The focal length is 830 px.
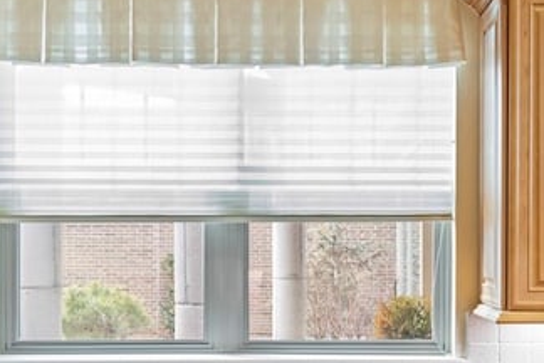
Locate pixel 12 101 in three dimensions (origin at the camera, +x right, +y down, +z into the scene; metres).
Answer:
(-0.84, -0.26, 2.80)

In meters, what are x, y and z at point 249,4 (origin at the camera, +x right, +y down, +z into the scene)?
(-0.07, -0.56, 2.71)

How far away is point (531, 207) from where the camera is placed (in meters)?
2.33

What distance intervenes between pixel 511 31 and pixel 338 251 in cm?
93

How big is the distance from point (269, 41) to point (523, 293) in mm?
1116

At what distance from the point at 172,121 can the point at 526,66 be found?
113 centimetres

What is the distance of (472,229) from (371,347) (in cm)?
52

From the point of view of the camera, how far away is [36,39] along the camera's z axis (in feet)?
8.91

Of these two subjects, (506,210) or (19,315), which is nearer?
(506,210)

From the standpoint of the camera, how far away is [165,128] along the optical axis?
9.06ft

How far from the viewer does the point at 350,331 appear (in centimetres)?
282

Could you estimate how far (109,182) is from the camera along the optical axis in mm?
2762

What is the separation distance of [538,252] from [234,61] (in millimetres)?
1116

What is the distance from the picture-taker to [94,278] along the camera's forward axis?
9.44ft

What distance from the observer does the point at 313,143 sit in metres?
2.74

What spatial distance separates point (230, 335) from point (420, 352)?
0.65m

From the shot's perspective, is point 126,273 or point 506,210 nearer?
point 506,210

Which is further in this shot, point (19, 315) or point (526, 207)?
point (19, 315)

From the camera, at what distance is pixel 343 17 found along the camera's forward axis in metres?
2.70

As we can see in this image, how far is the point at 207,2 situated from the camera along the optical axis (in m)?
2.71

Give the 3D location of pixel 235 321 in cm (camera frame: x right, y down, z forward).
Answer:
(-12, 48, 282)
